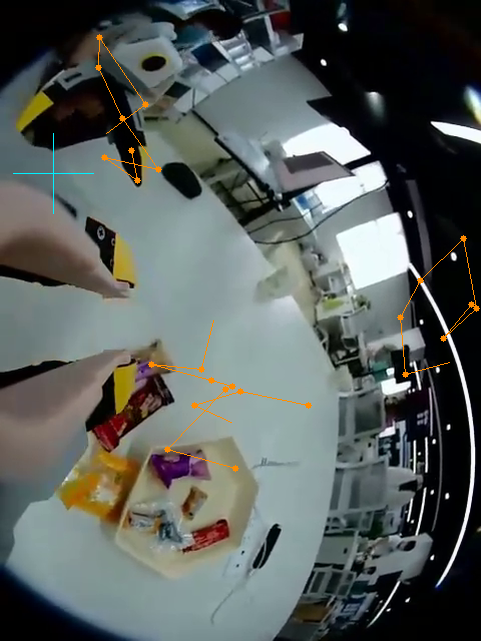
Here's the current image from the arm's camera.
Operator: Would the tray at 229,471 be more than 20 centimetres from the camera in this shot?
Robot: Yes.
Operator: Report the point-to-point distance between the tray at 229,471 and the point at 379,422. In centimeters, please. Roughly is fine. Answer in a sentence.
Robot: Measured in 3D, the distance from the tray at 229,471 to the point at 379,422 is 167 centimetres.
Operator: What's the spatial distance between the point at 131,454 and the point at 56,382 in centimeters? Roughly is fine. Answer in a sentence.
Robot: The direct distance between the point at 131,454 and the point at 56,382 works out to 16 centimetres.
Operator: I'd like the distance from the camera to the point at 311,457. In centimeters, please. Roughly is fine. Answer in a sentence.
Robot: In this image, the depth of the point at 311,457 is roughly 48 centimetres.
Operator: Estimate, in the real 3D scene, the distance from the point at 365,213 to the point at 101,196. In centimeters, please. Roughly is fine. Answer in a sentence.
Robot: Measured in 3D, the distance from the point at 365,213 to the point at 101,196 is 504 centimetres.
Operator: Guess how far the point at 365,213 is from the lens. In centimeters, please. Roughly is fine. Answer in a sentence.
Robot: The z-distance from the camera to the point at 365,213 is 352 centimetres.
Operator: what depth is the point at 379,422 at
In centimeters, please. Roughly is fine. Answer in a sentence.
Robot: Relative to the camera, the point at 379,422 sits at a depth of 127 centimetres.
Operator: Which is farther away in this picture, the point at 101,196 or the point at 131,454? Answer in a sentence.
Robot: Depth comparison of the point at 101,196 and the point at 131,454: the farther is the point at 101,196.
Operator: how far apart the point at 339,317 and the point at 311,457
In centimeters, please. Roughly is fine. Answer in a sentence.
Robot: Measured in 3D, the distance from the point at 339,317 to the point at 311,457 is 335 centimetres.
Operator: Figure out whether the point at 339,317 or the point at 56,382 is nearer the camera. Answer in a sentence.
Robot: When the point at 56,382 and the point at 339,317 are compared by distance to the camera, the closer is the point at 56,382.
